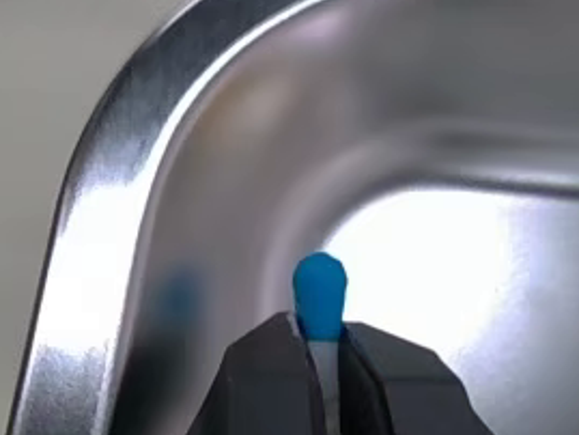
is the surface at <448, 306> further away than 18cm from cam
a) Yes
b) No
=> b
what's the real distance the surface at <405, 388> to the surface at <463, 429>
=> 0.9cm
How far from the camera would you say the surface at <463, 429> is?
a) 13.9cm
b) 7.4cm
=> b
farther from camera: the surface at <242, 283> or the surface at <82, 433>?
a) the surface at <82, 433>
b) the surface at <242, 283>
=> b
camera to the surface at <502, 352> distance pls
a) 11.2cm
b) 7.2cm
=> a
Is the surface at <405, 388> nearer to the camera than the surface at <321, 145>, or the other way round?
a) the surface at <405, 388>
b) the surface at <321, 145>
=> a
